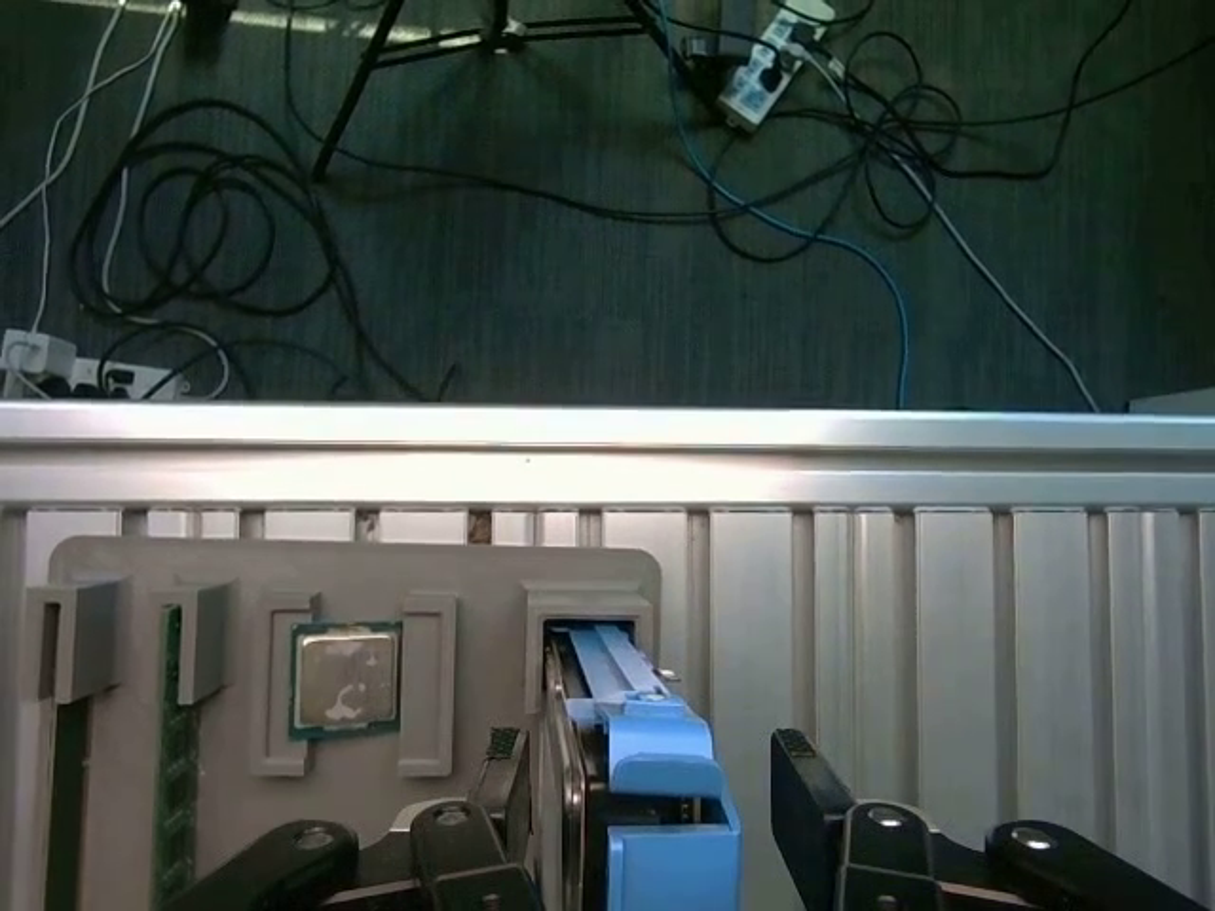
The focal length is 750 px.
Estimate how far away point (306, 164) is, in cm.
110.1
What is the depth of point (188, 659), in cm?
22.9
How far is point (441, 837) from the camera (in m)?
0.094
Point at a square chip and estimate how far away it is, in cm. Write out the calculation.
Location: (344, 663)
Edges: (344, 625), (344, 735)
Apparent span = 735 - 625 = 110 px
Real span ≈ 3.7 cm
Distance from the camera = focal length × real span / apparent span = 750 × 3.7 / 110 = 25.2 cm
